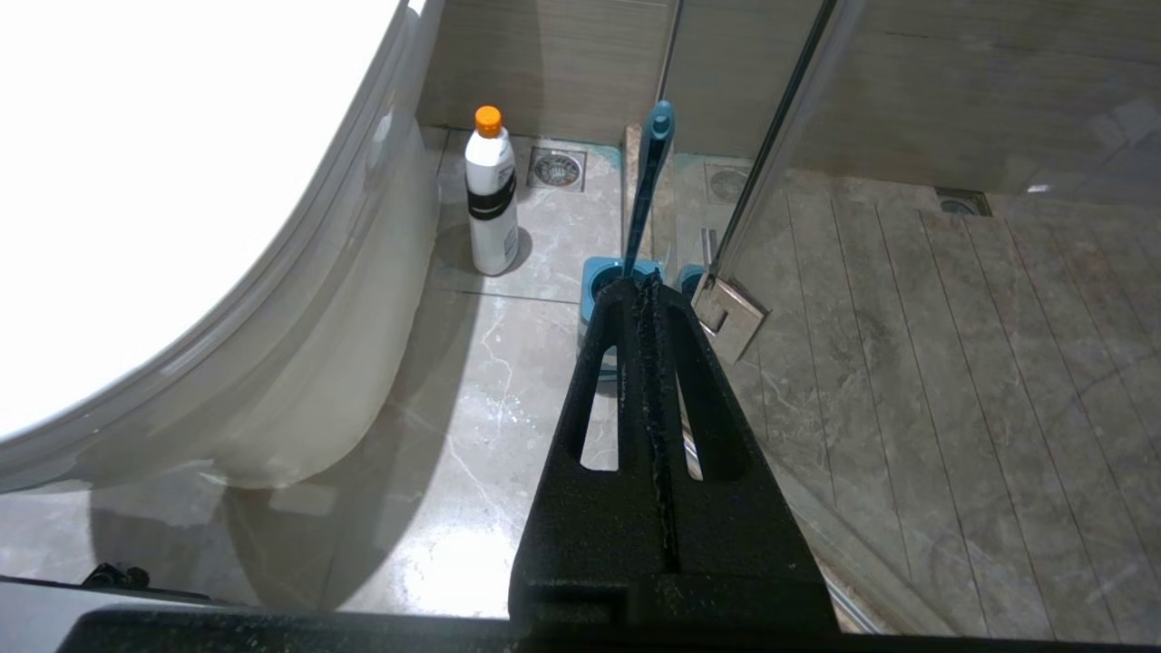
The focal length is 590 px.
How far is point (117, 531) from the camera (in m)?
0.688
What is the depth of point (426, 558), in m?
0.705
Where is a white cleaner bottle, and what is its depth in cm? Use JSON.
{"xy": [491, 205], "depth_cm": 78.2}
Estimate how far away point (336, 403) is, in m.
0.670
